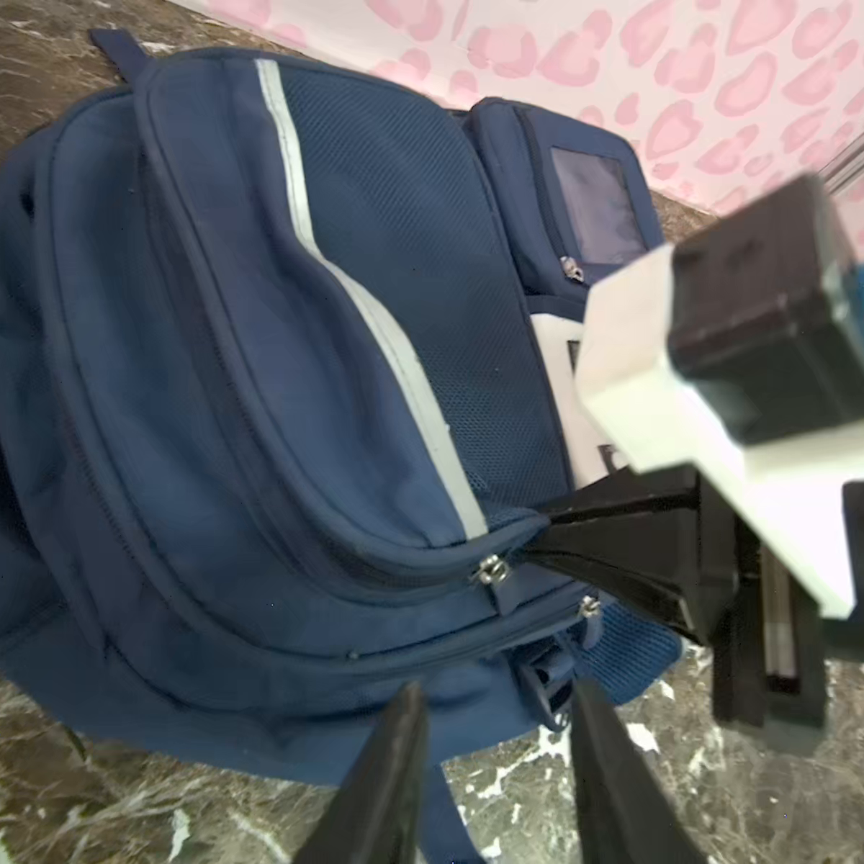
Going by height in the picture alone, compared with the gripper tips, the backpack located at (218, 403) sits higher.
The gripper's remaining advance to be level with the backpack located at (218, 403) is 75 mm.
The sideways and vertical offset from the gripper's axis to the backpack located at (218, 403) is 86 mm to the left and 28 mm up.
